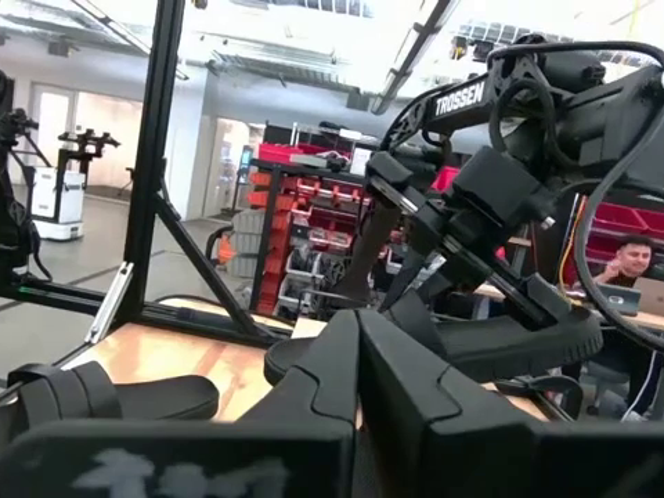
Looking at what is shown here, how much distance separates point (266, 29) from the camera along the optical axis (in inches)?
167.05

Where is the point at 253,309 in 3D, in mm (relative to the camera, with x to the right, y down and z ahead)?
(-456, 349, 2592)

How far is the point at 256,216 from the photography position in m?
2.68

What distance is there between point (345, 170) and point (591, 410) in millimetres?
2016

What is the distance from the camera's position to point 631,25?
3.60 meters

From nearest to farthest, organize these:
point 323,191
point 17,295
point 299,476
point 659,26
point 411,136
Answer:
1. point 299,476
2. point 411,136
3. point 17,295
4. point 323,191
5. point 659,26

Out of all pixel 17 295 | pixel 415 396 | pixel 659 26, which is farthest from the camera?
pixel 659 26

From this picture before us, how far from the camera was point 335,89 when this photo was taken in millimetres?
4791

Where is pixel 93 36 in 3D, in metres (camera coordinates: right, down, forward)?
(-2.438, -2.169, 4.447)

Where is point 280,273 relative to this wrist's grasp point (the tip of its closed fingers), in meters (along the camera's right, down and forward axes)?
(-0.298, 0.116, 2.395)

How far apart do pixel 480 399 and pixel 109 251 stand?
433.5cm

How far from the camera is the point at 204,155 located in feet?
15.55

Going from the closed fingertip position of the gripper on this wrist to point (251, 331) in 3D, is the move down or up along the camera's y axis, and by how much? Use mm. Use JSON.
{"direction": "down", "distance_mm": 121}

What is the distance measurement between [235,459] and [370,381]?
5.5cm

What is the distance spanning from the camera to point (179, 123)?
4701 mm

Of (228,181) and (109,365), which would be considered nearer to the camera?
(109,365)

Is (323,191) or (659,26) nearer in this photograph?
(323,191)

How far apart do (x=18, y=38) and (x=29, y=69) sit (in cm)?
33.9

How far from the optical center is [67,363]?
1.900 feet

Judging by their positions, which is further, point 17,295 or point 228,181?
point 228,181

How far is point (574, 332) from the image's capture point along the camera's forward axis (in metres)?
0.36

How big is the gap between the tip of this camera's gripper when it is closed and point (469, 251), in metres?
0.25

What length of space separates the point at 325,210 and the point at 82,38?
379.8 cm

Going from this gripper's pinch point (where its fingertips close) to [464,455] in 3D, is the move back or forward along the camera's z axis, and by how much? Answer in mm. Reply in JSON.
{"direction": "back", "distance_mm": 61}

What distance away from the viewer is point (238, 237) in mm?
2748

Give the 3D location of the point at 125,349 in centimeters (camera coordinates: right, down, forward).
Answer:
(-30.8, 14.9, 65.2)

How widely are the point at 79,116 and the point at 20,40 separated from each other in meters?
0.97
